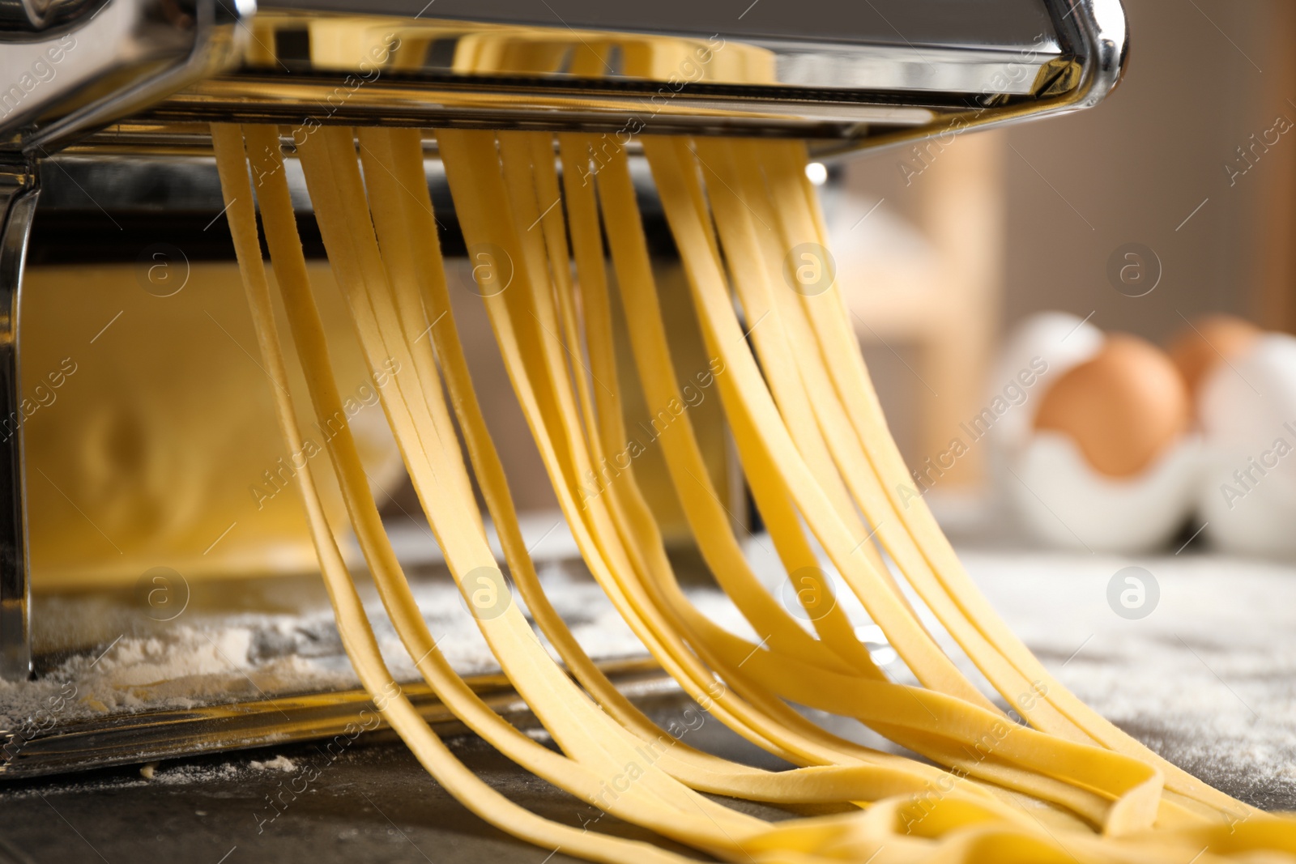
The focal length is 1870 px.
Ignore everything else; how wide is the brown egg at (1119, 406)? about 0.04 m
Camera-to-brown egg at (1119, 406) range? about 0.53 m
